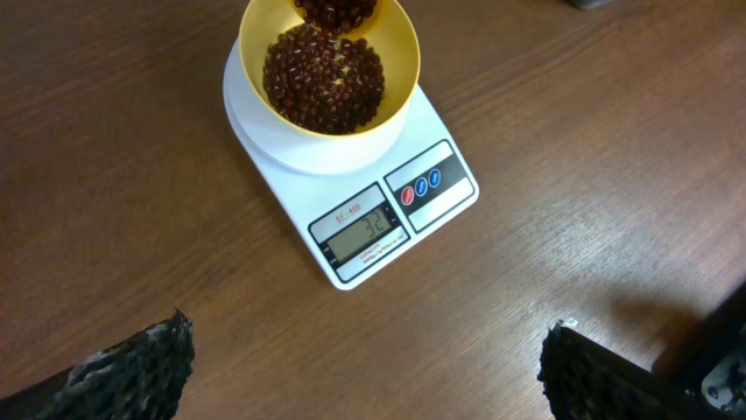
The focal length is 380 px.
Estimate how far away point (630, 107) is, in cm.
40.3
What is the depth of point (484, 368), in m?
0.335
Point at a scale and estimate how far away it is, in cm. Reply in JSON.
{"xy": [449, 139], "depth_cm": 33.0}
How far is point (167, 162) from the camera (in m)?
0.299
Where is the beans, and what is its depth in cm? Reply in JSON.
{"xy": [323, 76], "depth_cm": 28.1}
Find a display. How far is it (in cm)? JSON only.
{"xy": [363, 233], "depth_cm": 30.7}
